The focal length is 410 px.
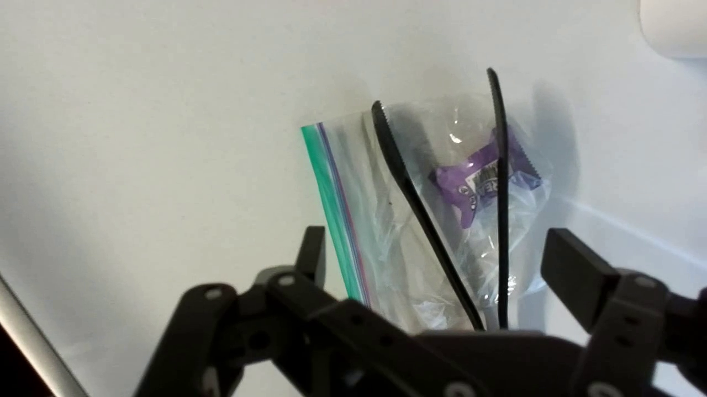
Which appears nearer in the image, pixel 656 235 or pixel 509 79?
pixel 509 79

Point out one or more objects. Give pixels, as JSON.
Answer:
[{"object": "clear zip bag", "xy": [381, 242]}]

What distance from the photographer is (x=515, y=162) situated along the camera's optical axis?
0.888ft

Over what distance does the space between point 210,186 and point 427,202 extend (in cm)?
14.7

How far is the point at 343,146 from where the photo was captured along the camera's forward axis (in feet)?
0.88

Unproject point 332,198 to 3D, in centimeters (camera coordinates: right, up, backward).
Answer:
(-1.6, 0.1, -27.6)

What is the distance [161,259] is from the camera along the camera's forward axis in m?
0.28

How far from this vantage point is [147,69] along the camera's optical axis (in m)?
0.24

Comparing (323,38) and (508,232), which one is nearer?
(323,38)

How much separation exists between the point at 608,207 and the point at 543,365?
265 mm

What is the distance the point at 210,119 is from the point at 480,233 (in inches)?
7.85

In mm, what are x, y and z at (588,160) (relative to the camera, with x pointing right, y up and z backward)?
(166, 29, -290)

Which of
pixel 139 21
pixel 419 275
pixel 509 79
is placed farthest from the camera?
pixel 419 275

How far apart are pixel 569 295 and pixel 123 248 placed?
0.862ft

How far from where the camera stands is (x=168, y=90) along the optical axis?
24.3 centimetres

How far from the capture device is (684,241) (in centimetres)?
32.1

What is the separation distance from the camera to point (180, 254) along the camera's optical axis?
0.904 feet

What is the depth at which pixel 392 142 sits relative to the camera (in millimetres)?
269
